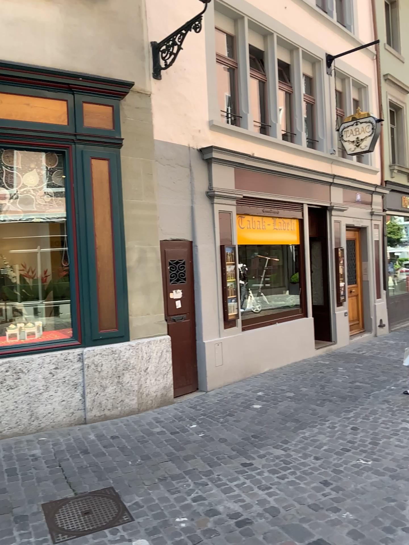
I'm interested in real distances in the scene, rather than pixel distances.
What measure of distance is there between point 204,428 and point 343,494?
5.18ft

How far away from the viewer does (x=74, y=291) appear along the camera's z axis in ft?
15.4

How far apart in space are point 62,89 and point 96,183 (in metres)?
0.97

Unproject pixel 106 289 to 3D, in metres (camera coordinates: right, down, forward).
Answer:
(-1.06, 0.20, 4.87)

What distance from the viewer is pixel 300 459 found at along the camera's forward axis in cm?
367

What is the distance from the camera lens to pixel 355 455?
12.2 feet

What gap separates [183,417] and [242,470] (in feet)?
4.30

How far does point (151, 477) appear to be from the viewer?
346 cm

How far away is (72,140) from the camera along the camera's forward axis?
15.3 ft

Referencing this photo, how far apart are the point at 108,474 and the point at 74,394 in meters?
1.33

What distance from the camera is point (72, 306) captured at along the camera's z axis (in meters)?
4.73

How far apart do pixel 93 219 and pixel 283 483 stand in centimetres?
310

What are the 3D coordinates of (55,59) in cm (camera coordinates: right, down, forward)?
(-156, -219, 472)

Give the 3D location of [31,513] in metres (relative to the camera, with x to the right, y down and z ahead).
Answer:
(-1.15, 1.61, 3.02)

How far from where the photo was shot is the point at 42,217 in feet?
15.5

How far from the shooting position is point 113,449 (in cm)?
398

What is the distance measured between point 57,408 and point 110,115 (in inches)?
124

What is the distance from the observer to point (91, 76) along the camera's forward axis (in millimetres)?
4801
